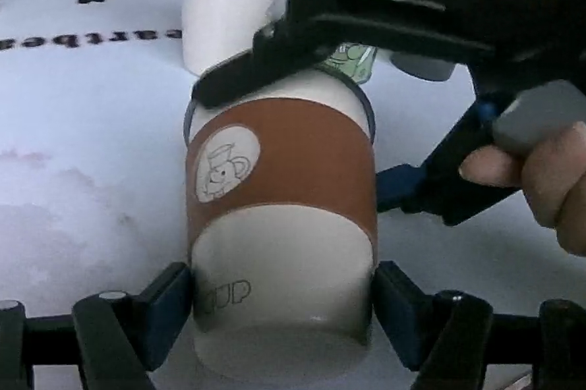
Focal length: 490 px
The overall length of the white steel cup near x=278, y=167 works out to 9 centimetres.
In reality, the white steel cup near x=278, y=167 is 5 centimetres wide.
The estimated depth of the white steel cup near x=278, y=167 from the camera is 14 centimetres.
